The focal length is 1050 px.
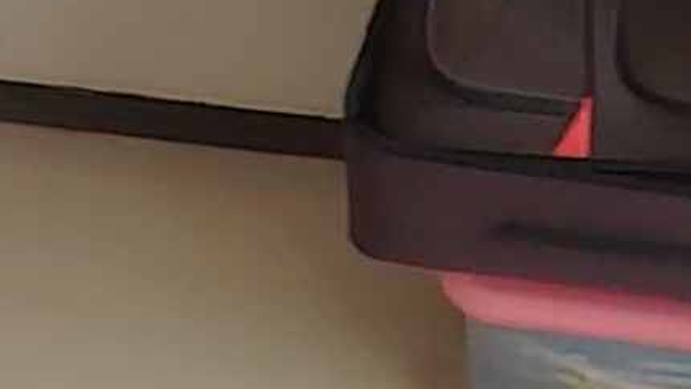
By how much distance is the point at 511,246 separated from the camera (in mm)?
1037

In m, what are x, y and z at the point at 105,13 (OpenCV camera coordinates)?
(-0.356, -0.272, 1.618)

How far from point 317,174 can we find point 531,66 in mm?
668

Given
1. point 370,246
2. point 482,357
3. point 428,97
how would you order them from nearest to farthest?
point 428,97 → point 370,246 → point 482,357

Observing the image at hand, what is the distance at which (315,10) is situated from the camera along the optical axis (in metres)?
1.502

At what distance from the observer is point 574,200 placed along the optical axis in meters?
0.969

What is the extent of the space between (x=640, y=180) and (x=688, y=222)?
6.5 cm

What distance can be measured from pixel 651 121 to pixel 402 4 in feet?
0.905

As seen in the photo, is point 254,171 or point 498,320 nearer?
point 498,320

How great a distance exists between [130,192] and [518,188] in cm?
84.7

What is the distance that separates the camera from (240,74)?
63.32 inches

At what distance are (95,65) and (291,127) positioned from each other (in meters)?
0.316

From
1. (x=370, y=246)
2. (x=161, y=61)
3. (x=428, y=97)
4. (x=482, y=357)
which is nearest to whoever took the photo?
(x=428, y=97)

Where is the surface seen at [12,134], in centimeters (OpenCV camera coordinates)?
(-51.8, -9.8, 173.7)

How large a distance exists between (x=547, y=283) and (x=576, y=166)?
17.0cm

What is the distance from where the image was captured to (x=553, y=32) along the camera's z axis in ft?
3.347

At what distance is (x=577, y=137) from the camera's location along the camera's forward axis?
97.4 centimetres

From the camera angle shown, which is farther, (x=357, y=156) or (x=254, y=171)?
(x=254, y=171)

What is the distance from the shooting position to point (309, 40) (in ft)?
5.047

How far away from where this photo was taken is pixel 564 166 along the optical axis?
0.960 meters

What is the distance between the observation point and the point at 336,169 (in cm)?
161.9

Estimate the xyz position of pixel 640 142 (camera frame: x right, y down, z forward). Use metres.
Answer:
(0.282, -0.049, 0.978)

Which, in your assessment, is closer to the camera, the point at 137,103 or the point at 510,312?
the point at 510,312
